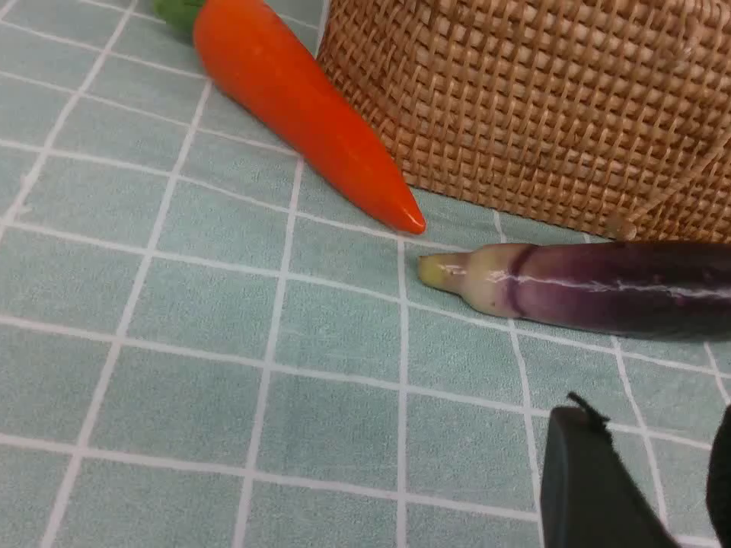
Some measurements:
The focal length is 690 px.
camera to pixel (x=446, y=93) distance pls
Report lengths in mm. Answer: Pixel (x=446, y=93) sits about 286 mm away.
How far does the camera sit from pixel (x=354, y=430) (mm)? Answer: Close to 236 mm.
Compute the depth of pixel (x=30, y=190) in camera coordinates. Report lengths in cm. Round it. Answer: About 27 cm from the camera.
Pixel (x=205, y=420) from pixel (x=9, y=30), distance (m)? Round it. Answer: Best guess: 0.23 m.
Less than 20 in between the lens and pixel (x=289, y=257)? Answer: Yes.
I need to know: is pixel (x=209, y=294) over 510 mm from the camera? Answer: No.
